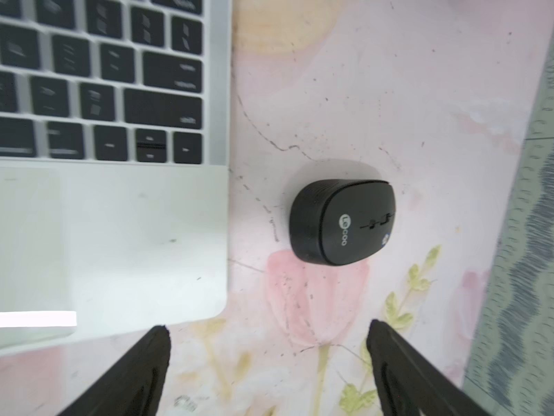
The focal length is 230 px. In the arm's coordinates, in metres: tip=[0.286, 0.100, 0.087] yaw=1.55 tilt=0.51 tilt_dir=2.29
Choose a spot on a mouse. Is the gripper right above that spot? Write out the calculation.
Mouse: pixel (342, 221)
Where the gripper would land: (229, 269)
Error right in the picture ≈ 0.074 m
Error up in the picture ≈ 0.032 m
Picture right, in the arm's axes = (cos(yaw), sin(yaw)) = (cos(1.55), sin(1.55)) = (0.021, 1.000)
Picture up, in the arm's axes = (-sin(yaw), cos(yaw)) = (-1.000, 0.021)
Move = error right × picture right + error up × picture up = 0.074 × (0.021, 1.000) + 0.032 × (-1.000, 0.021) = (-0.030, 0.075) m
Goal = tip + move = (0.286, 0.100) + (-0.030, 0.075) = (0.256, 0.175) m
Distance to move = √((-0.030)² + 0.075²) = 0.081 m
Lined up (within 0.02 m)? 0.081 ≥ 0.02, so no
